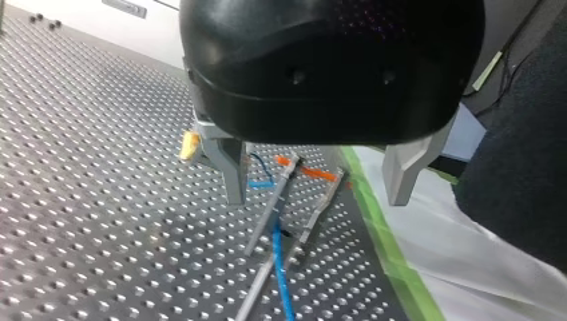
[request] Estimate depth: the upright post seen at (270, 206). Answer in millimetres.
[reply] The upright post seen at (270, 206) sits about 199 millimetres away.
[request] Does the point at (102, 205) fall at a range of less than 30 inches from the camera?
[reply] yep
